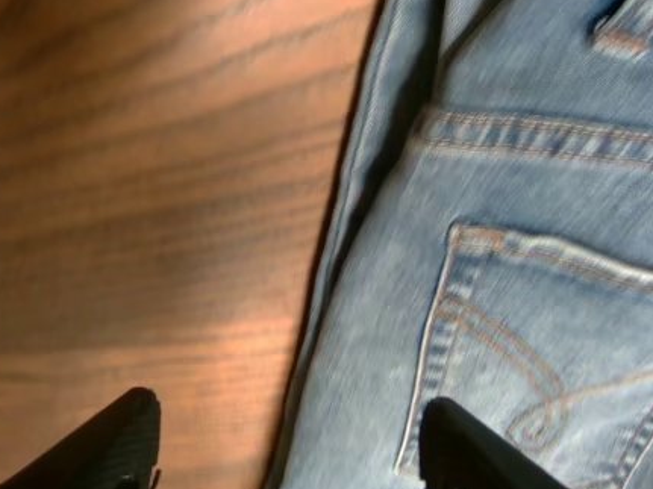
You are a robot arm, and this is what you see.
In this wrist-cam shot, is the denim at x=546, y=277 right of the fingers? yes
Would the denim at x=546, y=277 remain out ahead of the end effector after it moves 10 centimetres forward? no
